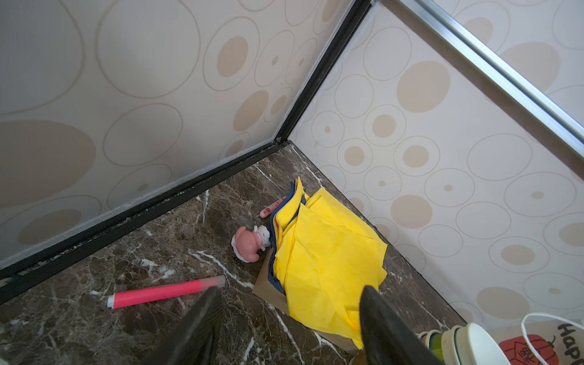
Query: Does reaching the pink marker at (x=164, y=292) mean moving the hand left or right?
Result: Left, judging by the image.
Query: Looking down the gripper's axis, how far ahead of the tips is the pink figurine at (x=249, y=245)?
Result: Estimated 19.5 centimeters.
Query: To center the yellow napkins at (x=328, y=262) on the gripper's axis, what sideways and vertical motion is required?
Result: You'd move 7.3 centimeters to the right and 20.6 centimeters down.
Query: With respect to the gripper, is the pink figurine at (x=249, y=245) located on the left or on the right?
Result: left
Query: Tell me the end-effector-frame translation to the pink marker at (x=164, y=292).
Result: In the end effector's own frame, reaching the pink marker at (x=164, y=292) takes a move of 15.9 centimeters to the left, 14.6 centimeters down and 11.1 centimeters forward.
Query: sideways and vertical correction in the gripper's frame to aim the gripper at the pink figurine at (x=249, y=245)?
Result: The sideways and vertical offset from the gripper's axis to the pink figurine at (x=249, y=245) is 6.5 centimeters to the left and 15.1 centimeters down.
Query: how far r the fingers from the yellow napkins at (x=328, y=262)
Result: approx 30.4 centimeters
